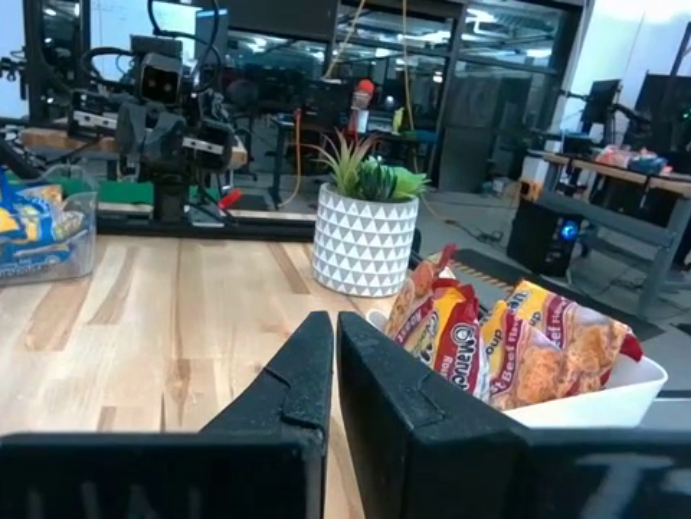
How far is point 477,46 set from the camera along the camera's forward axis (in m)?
5.432

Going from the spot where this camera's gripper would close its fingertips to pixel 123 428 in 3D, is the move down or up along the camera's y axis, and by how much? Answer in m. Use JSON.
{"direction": "down", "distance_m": 0.103}

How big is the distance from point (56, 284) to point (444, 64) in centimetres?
545.3

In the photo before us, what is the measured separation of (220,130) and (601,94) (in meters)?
4.380

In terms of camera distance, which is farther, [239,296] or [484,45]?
[484,45]

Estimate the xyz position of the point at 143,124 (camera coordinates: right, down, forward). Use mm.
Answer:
(-224, -149, 496)

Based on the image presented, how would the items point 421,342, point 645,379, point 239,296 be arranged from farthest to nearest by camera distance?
point 239,296, point 645,379, point 421,342

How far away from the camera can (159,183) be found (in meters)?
0.689

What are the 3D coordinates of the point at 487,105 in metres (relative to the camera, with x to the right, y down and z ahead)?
(1.628, -1.782, 5.607)

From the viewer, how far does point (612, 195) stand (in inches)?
146.65

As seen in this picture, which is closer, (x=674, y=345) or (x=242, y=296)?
(x=242, y=296)

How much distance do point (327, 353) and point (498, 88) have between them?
6.089 m

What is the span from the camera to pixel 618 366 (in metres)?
0.365

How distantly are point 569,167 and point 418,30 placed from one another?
2261mm

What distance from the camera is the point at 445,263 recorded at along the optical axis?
13.47 inches

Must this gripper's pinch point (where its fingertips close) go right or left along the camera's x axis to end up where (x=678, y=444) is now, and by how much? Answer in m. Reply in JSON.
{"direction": "right", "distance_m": 0.026}

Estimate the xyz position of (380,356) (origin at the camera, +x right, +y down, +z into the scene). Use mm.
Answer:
(6, 17, 81)

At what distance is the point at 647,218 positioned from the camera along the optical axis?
347.1 centimetres

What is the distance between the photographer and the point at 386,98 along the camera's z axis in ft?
16.319

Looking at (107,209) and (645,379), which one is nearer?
(645,379)

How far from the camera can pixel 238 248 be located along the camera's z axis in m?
0.708

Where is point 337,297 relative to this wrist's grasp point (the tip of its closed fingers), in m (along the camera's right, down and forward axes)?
(-0.011, 0.030, 0.486)

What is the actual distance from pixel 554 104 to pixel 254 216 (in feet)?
17.623

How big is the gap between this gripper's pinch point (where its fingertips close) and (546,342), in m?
0.282

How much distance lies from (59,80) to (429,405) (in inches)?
91.13

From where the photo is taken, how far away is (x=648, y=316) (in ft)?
10.511

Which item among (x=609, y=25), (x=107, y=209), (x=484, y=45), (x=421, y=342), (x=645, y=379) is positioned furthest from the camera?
(x=484, y=45)
